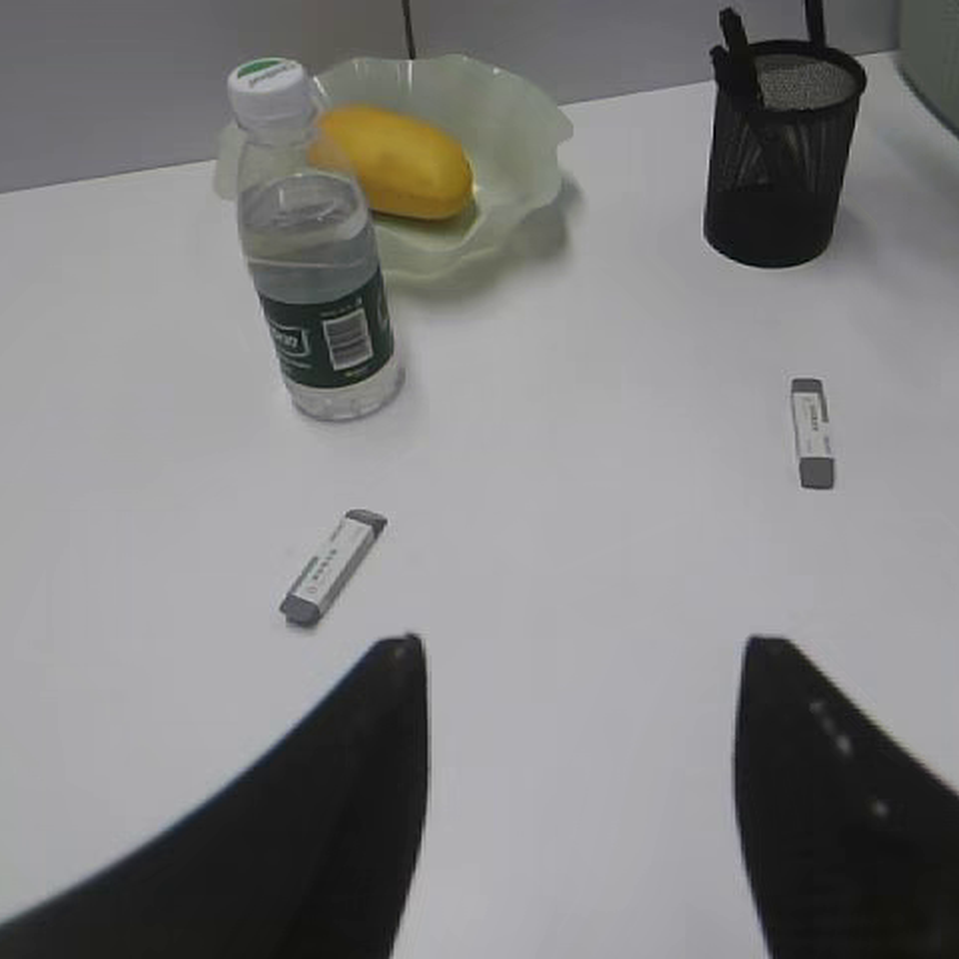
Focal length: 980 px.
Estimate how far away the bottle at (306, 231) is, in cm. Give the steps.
Real size: about 17.3 cm
Edge pixels: (255, 60), (361, 414)
Size in pixels = sqrt((361 - 255)^2 + (414 - 60)^2) = 370 px
Distance = focal length * real size / size in pixels = 980 * 17.3 / 370 = 45.8 cm
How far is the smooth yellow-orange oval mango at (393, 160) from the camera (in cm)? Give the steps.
Real size: about 6.0 cm
Edge pixels: (380, 211), (406, 116)
Size in pixels = sqrt((406 - 380)^2 + (211 - 116)^2) = 98 px
Distance = focal length * real size / size in pixels = 980 * 6.0 / 98 = 60.0 cm
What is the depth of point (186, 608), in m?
0.427
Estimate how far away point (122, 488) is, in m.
0.476
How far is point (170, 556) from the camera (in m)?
0.447
